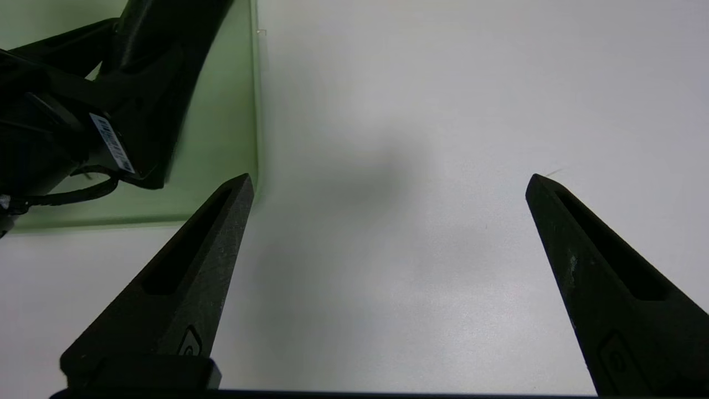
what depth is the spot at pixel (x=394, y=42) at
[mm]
257 mm

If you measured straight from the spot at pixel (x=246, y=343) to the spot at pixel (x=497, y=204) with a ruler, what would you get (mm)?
205 mm

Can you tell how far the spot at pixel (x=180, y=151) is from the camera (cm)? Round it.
26 cm

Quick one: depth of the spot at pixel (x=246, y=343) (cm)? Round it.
26 cm

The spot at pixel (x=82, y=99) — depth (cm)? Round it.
18 cm

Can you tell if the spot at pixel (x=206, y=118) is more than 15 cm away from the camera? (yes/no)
yes

